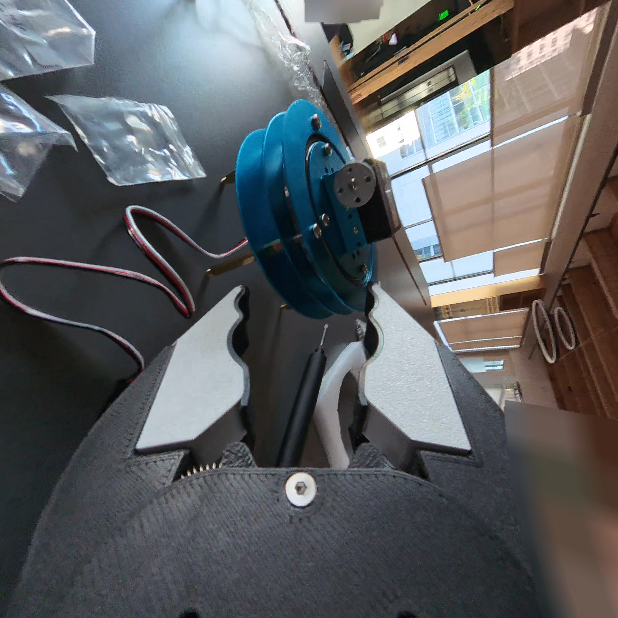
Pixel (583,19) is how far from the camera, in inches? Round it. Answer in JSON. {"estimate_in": 91}
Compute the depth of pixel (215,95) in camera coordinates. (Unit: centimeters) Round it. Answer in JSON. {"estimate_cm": 19}
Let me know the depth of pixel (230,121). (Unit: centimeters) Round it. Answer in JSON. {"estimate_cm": 20}
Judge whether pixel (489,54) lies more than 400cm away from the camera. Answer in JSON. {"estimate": false}
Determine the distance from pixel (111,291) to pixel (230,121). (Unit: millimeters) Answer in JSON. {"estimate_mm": 162}
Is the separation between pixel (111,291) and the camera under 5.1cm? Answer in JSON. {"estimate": false}
